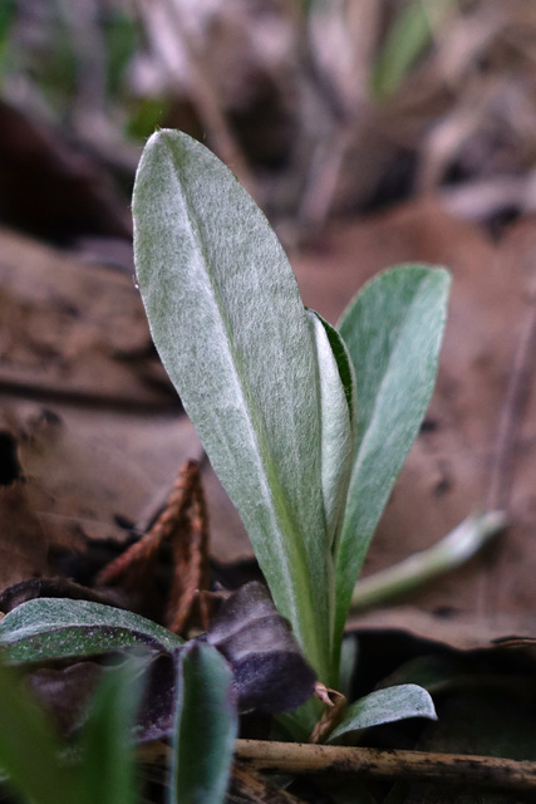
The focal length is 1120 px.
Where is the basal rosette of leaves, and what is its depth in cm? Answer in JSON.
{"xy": [284, 380], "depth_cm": 9.2}
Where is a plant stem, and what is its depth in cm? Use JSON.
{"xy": [428, 560], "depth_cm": 12.5}
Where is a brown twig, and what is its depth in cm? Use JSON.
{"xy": [183, 548], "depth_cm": 10.8}
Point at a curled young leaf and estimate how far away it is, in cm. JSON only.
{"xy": [384, 709], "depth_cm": 8.8}
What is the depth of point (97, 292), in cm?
15.6
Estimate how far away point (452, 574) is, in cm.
12.6
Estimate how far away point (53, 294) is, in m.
0.151
